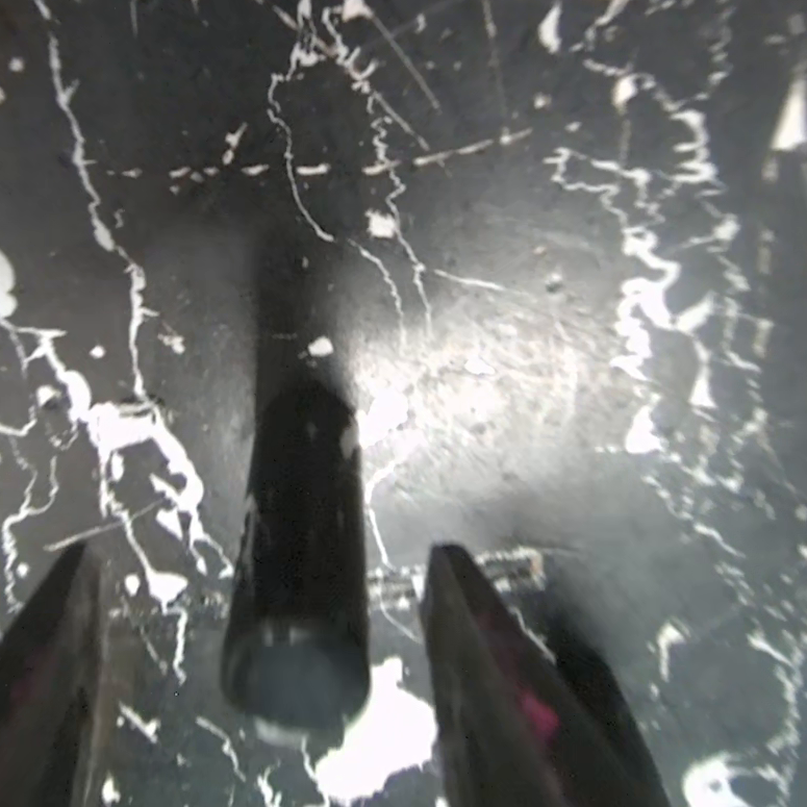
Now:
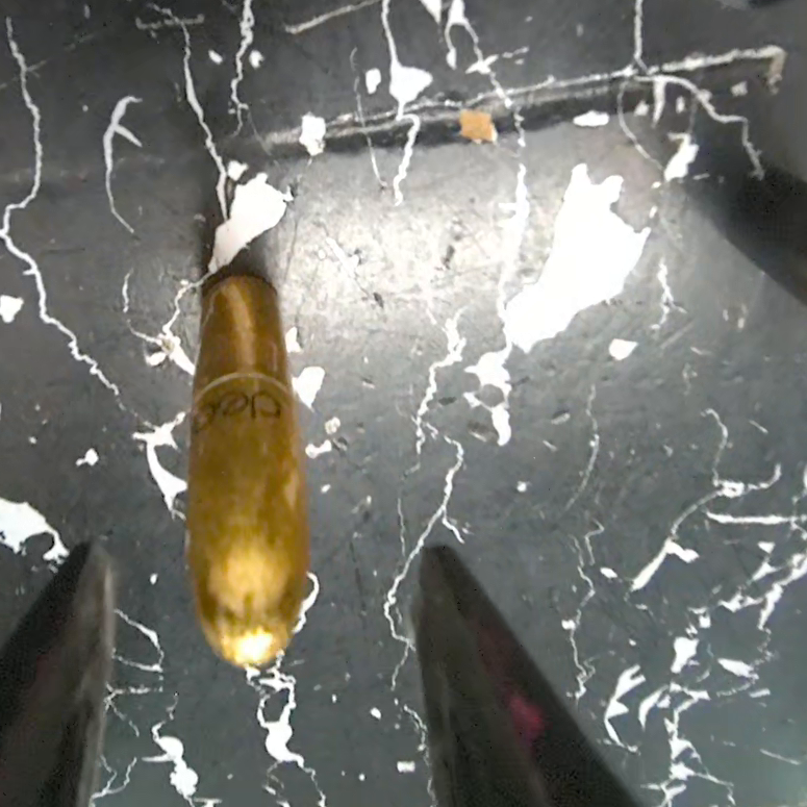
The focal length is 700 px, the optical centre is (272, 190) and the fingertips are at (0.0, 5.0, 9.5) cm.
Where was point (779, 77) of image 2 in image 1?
[542, 574]
